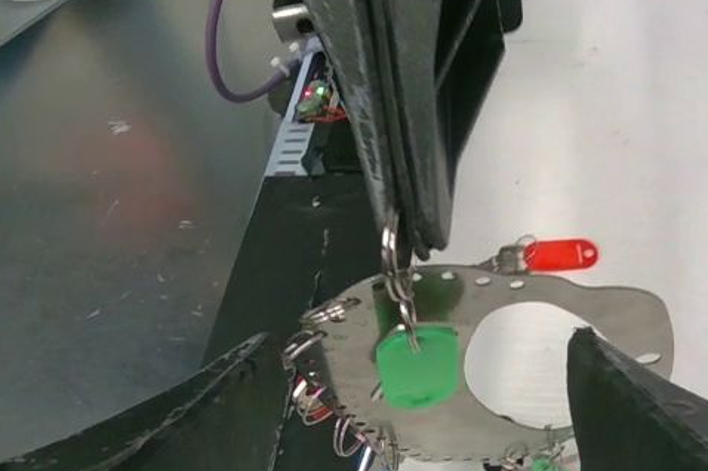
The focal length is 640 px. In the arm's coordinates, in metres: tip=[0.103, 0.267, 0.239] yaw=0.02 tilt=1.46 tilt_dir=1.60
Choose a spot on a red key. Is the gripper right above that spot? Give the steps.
Red key: pixel (551, 256)
Spot straight below the gripper: (436, 385)
Error right in the picture ≈ 0.051 m
Error up in the picture ≈ 0.169 m
Picture right, in the arm's axes = (cos(yaw), sin(yaw)) = (cos(0.02), sin(0.02)) = (1.000, 0.020)
Picture up, in the arm's axes = (-sin(yaw), cos(yaw)) = (-0.020, 1.000)
Move = error right × picture right + error up × picture up = 0.051 × (1.000, 0.020) + 0.169 × (-0.020, 1.000) = (0.048, 0.170) m
Target = tip + move = (0.103, 0.267) + (0.048, 0.170) = (0.151, 0.437) m
Distance to move = √(0.048² + 0.170²) = 0.177 m
Lined up (within 0.02 m)? 0.177 ≥ 0.02, so no
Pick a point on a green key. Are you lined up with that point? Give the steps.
Green key: pixel (416, 372)
Spot straight below the gripper: (436, 385)
Error right in the picture ≈ -0.005 m
Error up in the picture ≈ 0.003 m
Picture right, in the arm's axes = (cos(yaw), sin(yaw)) = (cos(0.02), sin(0.02)) = (1.000, 0.020)
Picture up, in the arm's axes = (-sin(yaw), cos(yaw)) = (-0.020, 1.000)
Move = error right × picture right + error up × picture up = -0.005 × (1.000, 0.020) + 0.003 × (-0.020, 1.000) = (-0.005, 0.003) m
Target = tip + move = (0.103, 0.267) + (-0.005, 0.003) = (0.098, 0.270) m
Distance to move = √((-0.005)² + 0.003²) = 0.006 m
Lined up (within 0.02 m)? 0.006 < 0.02, so yes
